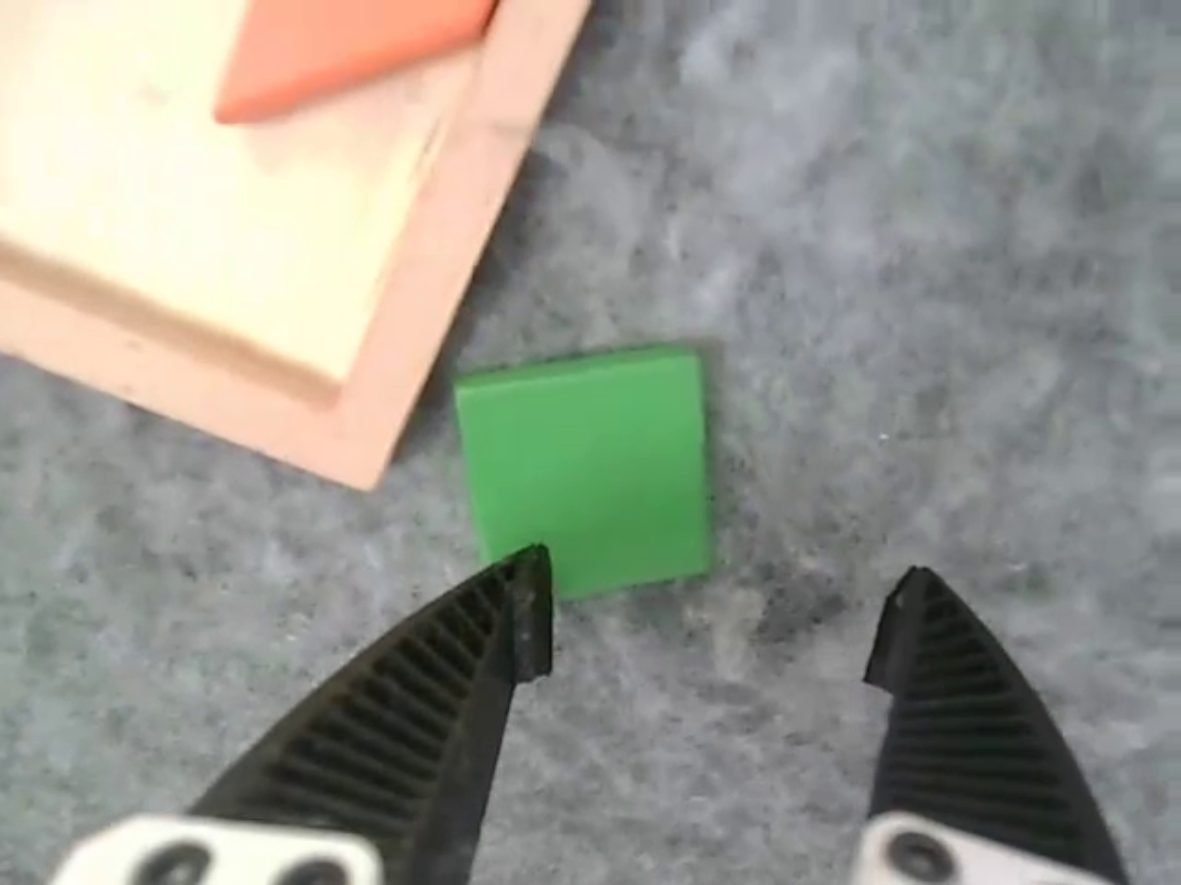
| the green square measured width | 0.04 metres |
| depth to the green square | 0.12 metres |
